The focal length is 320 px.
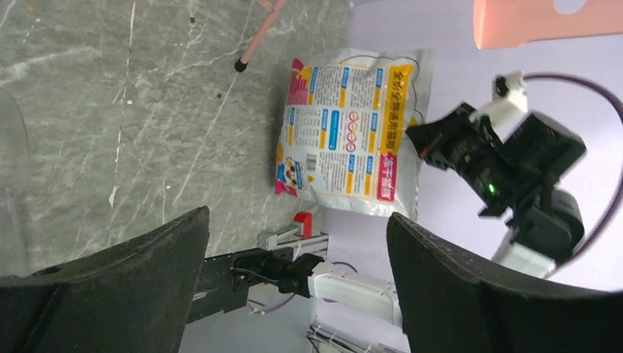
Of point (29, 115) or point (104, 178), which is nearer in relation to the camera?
point (29, 115)

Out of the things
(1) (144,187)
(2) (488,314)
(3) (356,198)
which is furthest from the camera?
(3) (356,198)

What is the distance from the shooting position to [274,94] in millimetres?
703

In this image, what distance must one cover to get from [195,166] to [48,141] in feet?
0.696

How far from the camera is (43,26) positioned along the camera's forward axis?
361 millimetres

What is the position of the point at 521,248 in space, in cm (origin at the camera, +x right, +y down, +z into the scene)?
(25.7, 8.5, 38.2)

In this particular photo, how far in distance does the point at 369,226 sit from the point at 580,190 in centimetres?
48.8

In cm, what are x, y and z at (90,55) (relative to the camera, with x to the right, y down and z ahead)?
(-28.2, -15.8, 40.3)

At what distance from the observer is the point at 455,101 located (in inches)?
31.57

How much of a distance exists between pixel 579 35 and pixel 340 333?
918 millimetres

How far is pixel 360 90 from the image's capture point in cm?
56.5

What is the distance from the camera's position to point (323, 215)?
39.36 inches

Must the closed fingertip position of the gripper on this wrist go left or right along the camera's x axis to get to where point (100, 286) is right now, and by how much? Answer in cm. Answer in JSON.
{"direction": "left", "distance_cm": 4.2}

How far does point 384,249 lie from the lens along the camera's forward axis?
2.912 feet

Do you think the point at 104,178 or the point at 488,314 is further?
the point at 104,178

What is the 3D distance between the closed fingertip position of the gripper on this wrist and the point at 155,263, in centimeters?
6.8

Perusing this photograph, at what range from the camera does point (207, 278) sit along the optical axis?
60.8 cm

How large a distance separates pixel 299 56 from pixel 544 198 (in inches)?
23.16

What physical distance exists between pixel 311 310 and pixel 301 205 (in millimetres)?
348

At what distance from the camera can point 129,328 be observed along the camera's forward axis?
0.274ft

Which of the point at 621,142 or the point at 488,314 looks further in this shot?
the point at 621,142

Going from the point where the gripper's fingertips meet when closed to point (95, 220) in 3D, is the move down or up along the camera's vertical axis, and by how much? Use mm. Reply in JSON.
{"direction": "down", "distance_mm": 41}

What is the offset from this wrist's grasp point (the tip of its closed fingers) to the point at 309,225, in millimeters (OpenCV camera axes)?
(3, 108, 701)

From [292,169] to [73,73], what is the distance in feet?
1.236

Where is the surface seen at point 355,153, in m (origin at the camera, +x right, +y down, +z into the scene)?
(0.081, -0.046, 0.578)

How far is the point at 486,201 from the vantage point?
39.4 cm

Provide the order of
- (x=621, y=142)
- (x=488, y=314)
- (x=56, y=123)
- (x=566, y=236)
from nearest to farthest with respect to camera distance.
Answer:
(x=488, y=314) → (x=566, y=236) → (x=56, y=123) → (x=621, y=142)
